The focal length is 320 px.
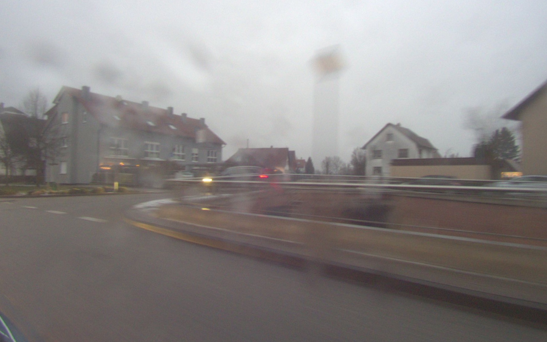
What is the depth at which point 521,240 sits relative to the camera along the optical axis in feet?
41.9

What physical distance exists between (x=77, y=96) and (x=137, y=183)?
51.0 ft

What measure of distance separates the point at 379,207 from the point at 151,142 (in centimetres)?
3913

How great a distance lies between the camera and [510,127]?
15.0 m

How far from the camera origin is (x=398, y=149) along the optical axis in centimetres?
5270

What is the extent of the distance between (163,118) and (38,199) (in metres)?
29.9

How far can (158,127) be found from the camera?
4135 centimetres

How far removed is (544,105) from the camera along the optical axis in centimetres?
2680

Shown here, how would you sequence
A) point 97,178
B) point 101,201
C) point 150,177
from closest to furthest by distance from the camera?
point 101,201 → point 150,177 → point 97,178

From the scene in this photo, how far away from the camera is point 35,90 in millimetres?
27891

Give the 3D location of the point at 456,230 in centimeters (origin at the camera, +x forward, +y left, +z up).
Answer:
(1480, -814, -256)

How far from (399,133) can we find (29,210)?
51025 mm

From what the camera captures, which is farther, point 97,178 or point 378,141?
point 378,141

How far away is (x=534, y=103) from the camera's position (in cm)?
2741

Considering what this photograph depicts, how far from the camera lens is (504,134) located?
15.3m

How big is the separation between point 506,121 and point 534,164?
15677mm

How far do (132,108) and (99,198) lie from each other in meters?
28.8

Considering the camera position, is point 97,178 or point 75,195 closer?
point 75,195

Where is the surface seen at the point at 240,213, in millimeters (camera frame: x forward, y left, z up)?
(12148, 1242, -1555)

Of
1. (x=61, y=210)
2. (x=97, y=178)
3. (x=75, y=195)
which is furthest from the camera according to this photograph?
(x=97, y=178)

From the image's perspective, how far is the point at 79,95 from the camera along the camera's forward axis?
120 feet

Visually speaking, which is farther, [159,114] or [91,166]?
[159,114]

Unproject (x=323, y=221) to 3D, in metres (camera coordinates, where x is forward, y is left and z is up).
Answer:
(23.97, -3.67, -3.58)
